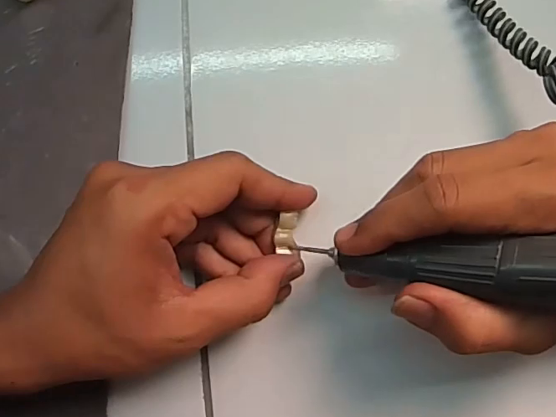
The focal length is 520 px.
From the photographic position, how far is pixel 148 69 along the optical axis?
254 millimetres

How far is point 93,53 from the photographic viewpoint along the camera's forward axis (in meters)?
0.252

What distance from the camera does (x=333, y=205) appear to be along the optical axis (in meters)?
0.253

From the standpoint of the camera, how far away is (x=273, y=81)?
25.6 centimetres

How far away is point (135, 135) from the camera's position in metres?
0.255

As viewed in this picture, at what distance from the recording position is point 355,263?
8.34 inches

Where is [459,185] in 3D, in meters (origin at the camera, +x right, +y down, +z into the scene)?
(0.065, -0.006, 0.177)

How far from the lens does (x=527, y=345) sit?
0.600 ft

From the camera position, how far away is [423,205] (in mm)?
182

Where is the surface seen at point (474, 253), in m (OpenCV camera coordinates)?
(0.072, 0.019, 0.181)

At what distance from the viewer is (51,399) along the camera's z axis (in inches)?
10.23
